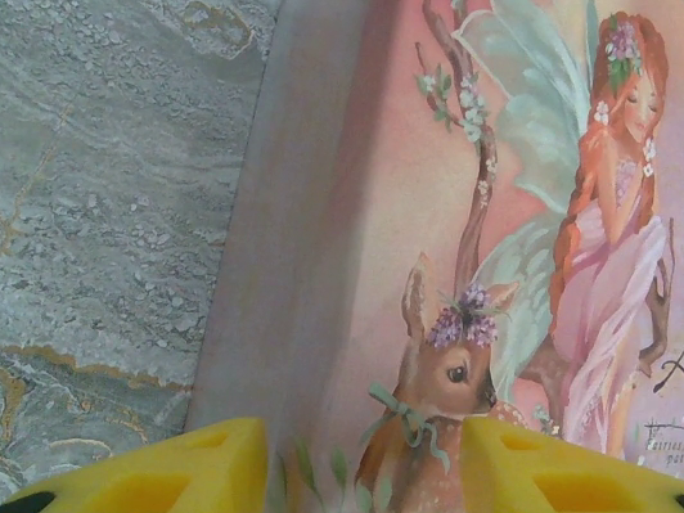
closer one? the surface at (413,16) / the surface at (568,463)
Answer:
surface at (568,463)
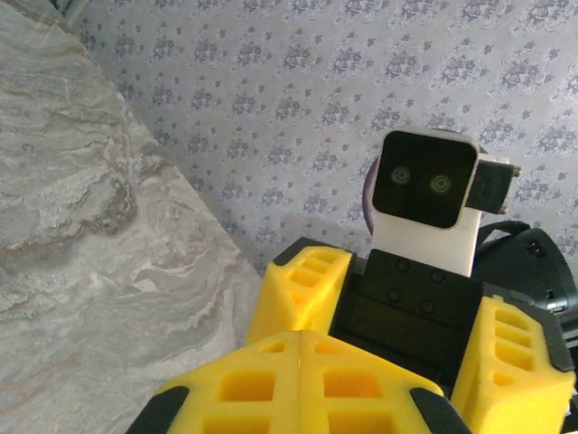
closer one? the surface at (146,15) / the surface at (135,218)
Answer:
surface at (135,218)
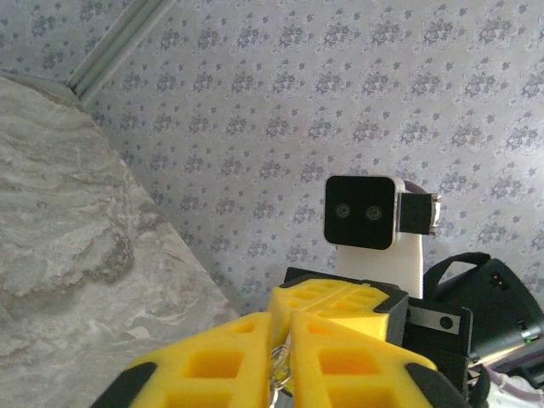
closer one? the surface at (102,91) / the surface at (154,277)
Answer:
surface at (154,277)
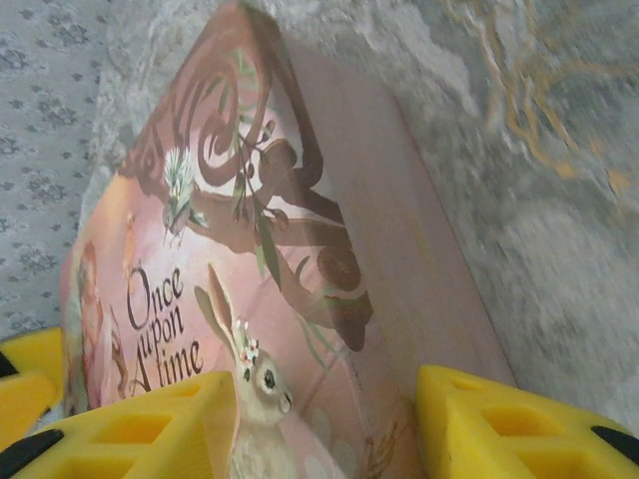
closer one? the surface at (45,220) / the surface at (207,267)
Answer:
surface at (207,267)
